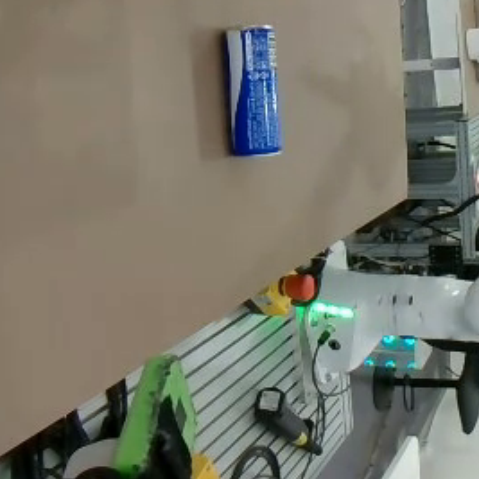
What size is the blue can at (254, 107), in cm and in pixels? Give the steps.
Real size: about 13.0 cm
Opposite edges: (249, 28), (257, 155)
Apparent size = sqrt((257 - 249)^2 + (155 - 28)^2) = 127 px
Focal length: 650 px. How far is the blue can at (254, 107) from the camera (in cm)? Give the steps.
Depth = focal length * real size / apparent size = 650 * 13.0 / 127 = 66.5 cm
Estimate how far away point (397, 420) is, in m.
4.07
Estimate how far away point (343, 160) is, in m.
0.97
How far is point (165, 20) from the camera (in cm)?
56.7
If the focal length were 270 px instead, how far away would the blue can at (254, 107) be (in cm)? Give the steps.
Depth = focal length * real size / apparent size = 270 * 13.0 / 127 = 27.6 cm
